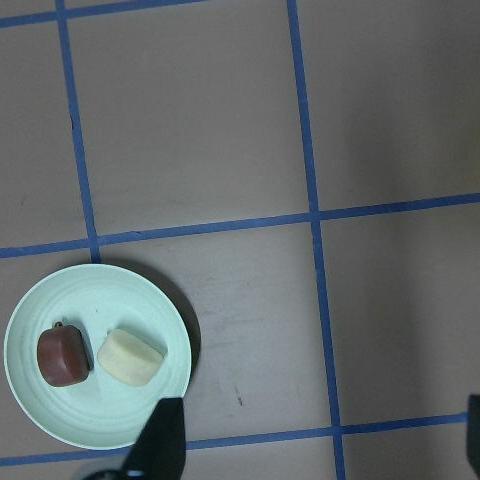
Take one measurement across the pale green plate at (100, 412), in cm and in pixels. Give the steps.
Physical size ≈ 19.8 cm
Opposite edges: (28, 414), (161, 292)
Size in pixels = √((161 - 28)² + (414 - 292)²) = 180 px
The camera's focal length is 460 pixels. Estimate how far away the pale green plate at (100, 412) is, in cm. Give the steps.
Distance = focal length · physical size / size in pixels = 460 · 19.8 / 180 = 50.6 cm
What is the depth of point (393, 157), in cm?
49.0
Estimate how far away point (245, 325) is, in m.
0.508
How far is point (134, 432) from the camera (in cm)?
50.3
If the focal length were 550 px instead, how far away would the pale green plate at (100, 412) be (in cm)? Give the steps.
Distance = focal length · physical size / size in pixels = 550 · 19.8 / 180 = 60.5 cm
